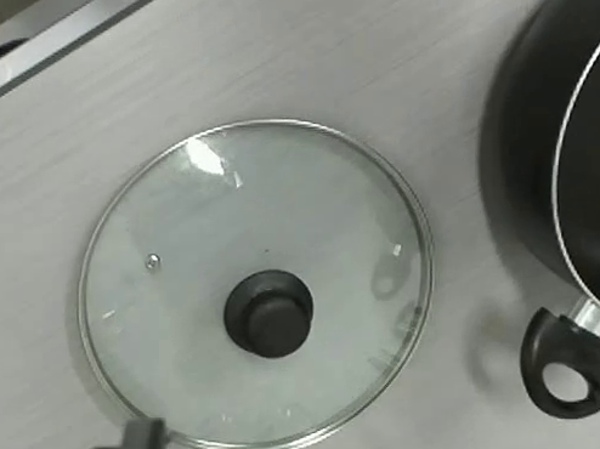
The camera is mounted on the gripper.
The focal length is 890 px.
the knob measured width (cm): 5.9
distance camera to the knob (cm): 59.3
